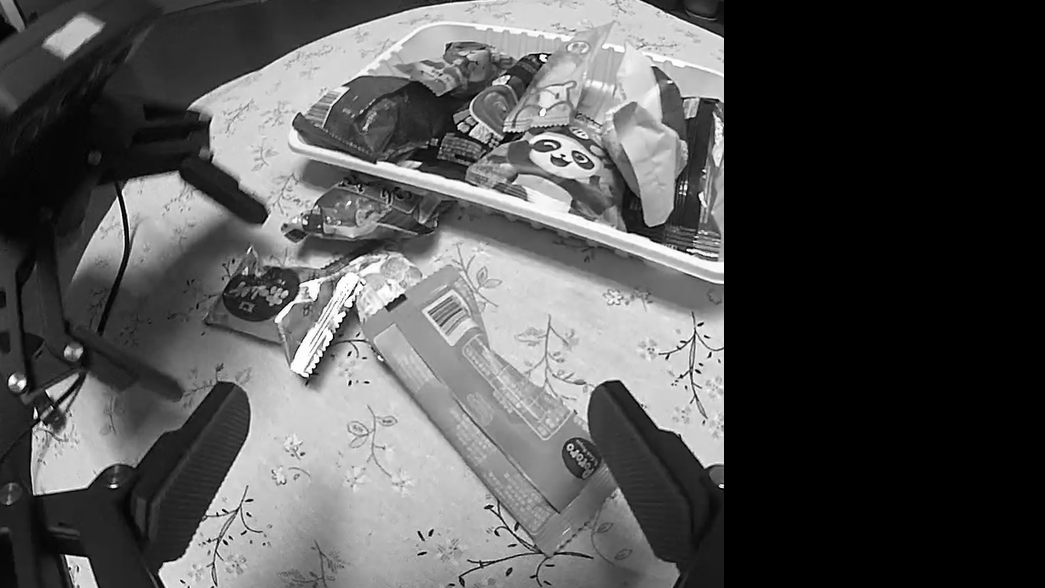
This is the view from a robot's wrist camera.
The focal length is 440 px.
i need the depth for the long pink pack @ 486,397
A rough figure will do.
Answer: 6 in
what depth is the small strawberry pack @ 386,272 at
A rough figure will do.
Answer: 8 in
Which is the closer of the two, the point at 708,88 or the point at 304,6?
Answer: the point at 708,88
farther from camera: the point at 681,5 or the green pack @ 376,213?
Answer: the point at 681,5
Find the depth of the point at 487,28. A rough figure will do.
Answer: 12 in
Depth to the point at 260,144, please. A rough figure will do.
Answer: 13 in
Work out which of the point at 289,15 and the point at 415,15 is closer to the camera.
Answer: the point at 415,15
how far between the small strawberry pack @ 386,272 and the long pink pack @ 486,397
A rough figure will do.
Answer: 3 in
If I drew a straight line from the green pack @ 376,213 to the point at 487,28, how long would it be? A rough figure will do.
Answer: 8 in
